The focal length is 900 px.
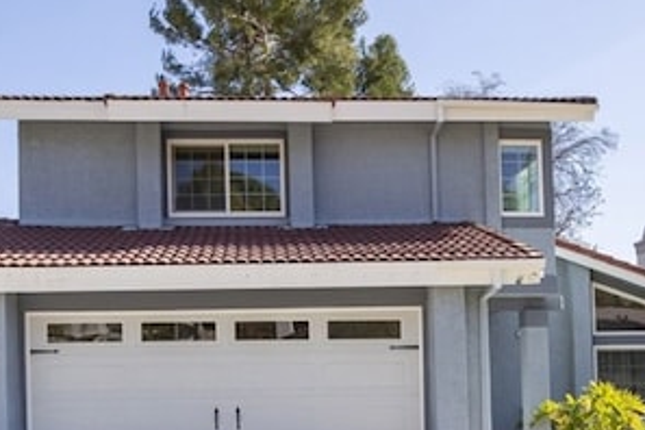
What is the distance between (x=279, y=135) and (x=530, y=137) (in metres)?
4.27

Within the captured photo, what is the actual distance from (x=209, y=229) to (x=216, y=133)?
1.57m

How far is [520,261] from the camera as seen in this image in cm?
1188

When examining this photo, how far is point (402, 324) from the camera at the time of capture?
13038 millimetres

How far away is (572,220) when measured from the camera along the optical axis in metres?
32.3

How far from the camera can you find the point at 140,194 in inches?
568

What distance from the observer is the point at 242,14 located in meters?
24.8

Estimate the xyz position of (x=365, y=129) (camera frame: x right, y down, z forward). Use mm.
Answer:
(721, -1392, 14813)

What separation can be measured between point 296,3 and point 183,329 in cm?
1439

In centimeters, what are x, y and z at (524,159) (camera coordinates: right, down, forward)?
(345, -94, 1529)

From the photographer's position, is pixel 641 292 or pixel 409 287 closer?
pixel 409 287

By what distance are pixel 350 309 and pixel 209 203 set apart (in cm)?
327

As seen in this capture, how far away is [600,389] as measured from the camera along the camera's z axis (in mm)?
11895

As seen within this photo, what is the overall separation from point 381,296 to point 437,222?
86.9 inches

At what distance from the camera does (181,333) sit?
42.3 ft

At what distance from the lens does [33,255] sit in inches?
486

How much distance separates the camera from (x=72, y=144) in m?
14.6

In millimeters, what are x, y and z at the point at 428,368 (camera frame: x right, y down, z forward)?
(1531, 2197, 12755)

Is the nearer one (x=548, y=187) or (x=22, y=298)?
(x=22, y=298)

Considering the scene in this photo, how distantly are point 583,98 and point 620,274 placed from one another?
11.6 ft

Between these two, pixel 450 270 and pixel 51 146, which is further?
pixel 51 146
